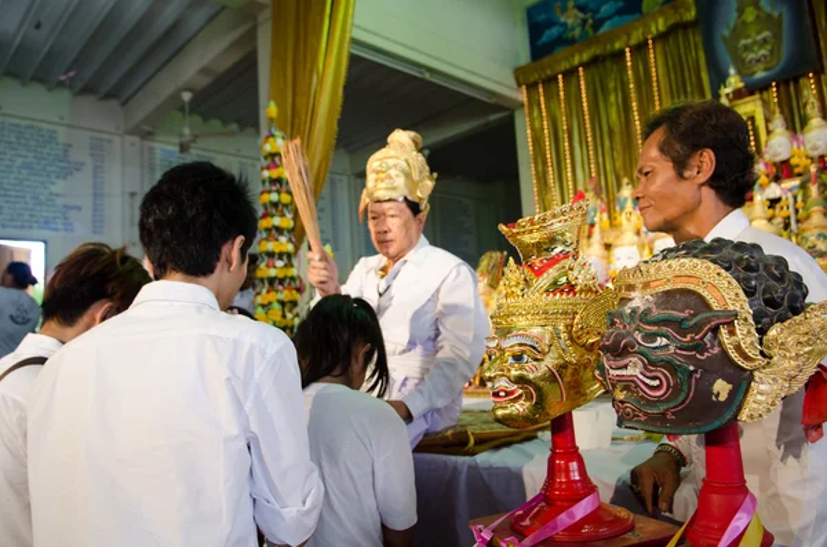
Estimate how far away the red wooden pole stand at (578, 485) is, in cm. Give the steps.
Endpoints: (568, 412), (568, 542)
Actual size ≈ 25.8 cm
Apparent size = 542 − 412 = 130 px
Focal length ≈ 600 px
Depth = focal length × actual size ÷ apparent size = 600 × 25.8 ÷ 130 = 119.1 cm
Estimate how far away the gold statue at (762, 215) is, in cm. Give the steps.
Endpoints: (754, 191), (773, 234)
Actual size ≈ 26.9 cm
Apparent size = √((773 − 754)² + (234 − 191)²) = 47 px
Depth = focal length × actual size ÷ apparent size = 600 × 26.9 ÷ 47 = 343.4 cm
